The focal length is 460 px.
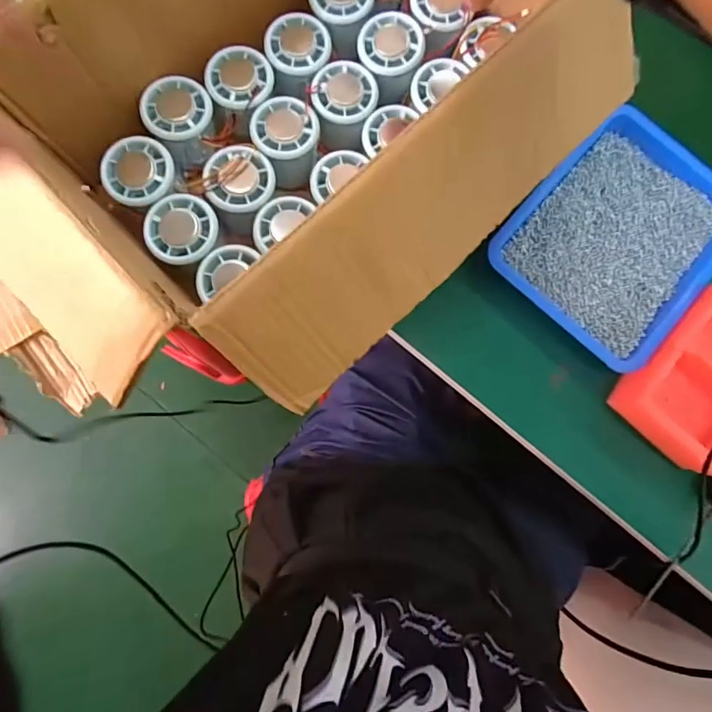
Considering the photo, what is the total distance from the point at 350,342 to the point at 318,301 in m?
0.04

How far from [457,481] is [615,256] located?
0.28 metres

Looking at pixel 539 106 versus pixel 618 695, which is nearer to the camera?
pixel 539 106

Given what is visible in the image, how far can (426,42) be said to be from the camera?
1.252 ft

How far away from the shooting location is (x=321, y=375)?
12.07 inches

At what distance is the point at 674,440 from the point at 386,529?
26.3 centimetres

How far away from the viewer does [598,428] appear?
43.5 cm

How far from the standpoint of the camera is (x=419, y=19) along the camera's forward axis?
37.8 centimetres

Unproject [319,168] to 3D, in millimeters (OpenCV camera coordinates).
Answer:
(-30, -156, 367)

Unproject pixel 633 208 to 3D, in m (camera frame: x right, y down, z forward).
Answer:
(0.275, -0.147, 0.449)

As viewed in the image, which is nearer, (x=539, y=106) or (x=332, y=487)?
(x=539, y=106)

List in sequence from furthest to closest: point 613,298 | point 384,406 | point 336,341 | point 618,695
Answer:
1. point 618,695
2. point 384,406
3. point 613,298
4. point 336,341

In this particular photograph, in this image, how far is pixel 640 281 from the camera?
439 millimetres

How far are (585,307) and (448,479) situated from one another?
0.741 ft

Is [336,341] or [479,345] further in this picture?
[479,345]

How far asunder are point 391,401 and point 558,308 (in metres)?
0.21

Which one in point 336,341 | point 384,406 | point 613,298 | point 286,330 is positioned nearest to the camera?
point 286,330

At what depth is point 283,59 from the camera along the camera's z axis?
0.37 metres

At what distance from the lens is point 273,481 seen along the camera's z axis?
51.7 cm

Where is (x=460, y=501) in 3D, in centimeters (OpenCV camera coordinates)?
(10.8, 14.9, 49.1)

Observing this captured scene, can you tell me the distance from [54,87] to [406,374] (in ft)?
1.37

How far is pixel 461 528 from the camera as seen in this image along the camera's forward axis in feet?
1.53

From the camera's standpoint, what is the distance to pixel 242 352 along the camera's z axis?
0.865ft
